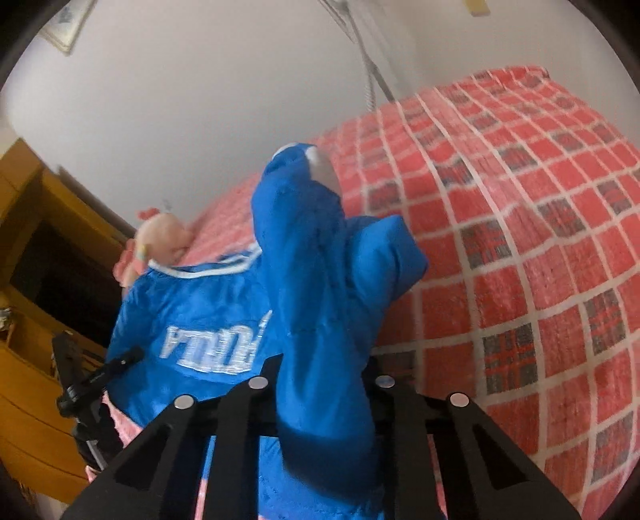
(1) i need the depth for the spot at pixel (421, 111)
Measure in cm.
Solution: Approx. 34.2 cm
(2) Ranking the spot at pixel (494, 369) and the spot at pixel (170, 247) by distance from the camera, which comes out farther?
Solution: The spot at pixel (170, 247)
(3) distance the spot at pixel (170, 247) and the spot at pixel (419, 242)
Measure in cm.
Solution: Approx. 65.2 cm
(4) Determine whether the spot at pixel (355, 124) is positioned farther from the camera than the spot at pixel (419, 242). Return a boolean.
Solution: True
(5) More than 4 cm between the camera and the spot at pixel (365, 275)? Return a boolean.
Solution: True
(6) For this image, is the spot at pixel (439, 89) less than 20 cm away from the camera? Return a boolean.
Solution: False
